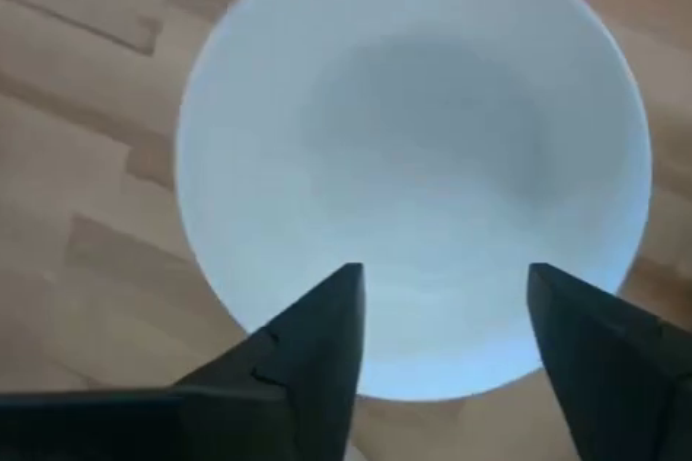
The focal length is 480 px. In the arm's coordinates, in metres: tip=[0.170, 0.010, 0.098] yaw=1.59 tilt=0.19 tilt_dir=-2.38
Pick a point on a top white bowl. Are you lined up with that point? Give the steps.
Top white bowl: at (413, 132)
Where the gripper would land: (469, 194)
Offset right in the picture ≈ -0.024 m
Offset up in the picture ≈ 0.026 m
Picture right, in the arm's axes = (cos(yaw), sin(yaw)) = (cos(1.59), sin(1.59)) = (-0.019, 1.000)
Picture up, in the arm's axes = (-sin(yaw), cos(yaw)) = (-1.000, -0.019)
Move = offset right × picture right + offset up × picture up = -0.024 × (-0.019, 1.000) + 0.026 × (-1.000, -0.019) = (-0.026, -0.024) m
Goal = tip + move = (0.170, 0.010) + (-0.026, -0.024) = (0.144, -0.014) m
Length of the move = √((-0.026)² + (-0.024)²) = 0.035 m
Lined up (within 0.02 m)? 0.035 ≥ 0.02, so no
